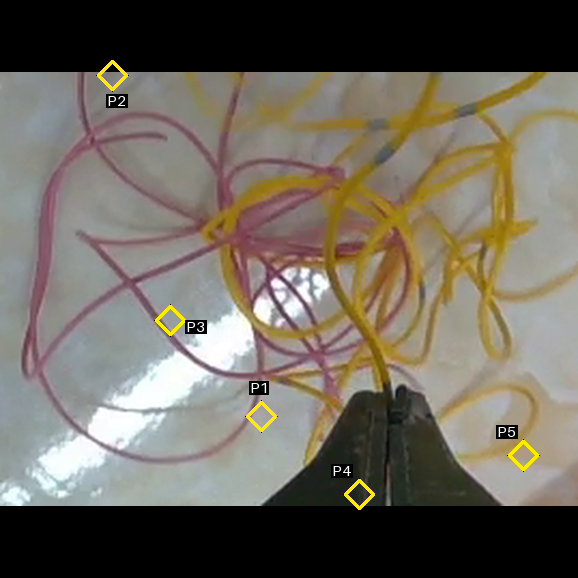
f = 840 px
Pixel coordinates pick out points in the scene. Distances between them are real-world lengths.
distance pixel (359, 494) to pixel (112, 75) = 12.4 centimeters
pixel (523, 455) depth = 25.9 centimeters
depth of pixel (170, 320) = 21.3 centimeters
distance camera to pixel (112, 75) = 18.8 centimeters
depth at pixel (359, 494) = 9.6 centimeters
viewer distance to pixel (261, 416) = 23.0 centimeters
